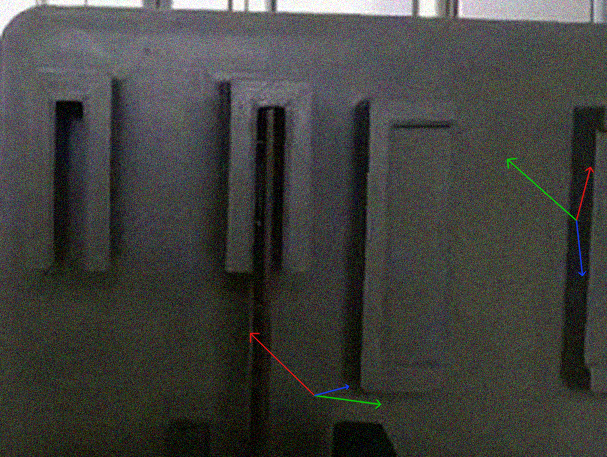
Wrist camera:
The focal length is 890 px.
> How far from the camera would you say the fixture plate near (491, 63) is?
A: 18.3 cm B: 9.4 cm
A
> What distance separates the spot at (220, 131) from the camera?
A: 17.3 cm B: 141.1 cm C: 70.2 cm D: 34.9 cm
A
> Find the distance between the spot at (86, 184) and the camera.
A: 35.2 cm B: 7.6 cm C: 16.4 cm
C
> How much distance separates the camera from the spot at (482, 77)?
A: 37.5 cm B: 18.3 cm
B
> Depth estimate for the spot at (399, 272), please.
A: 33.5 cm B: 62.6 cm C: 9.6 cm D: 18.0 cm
D
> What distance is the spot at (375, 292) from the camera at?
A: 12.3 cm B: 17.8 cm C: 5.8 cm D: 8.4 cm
B
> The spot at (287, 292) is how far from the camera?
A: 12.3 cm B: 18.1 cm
B
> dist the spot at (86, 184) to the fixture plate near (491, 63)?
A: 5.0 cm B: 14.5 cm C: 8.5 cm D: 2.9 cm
C
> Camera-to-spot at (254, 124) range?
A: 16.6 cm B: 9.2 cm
A
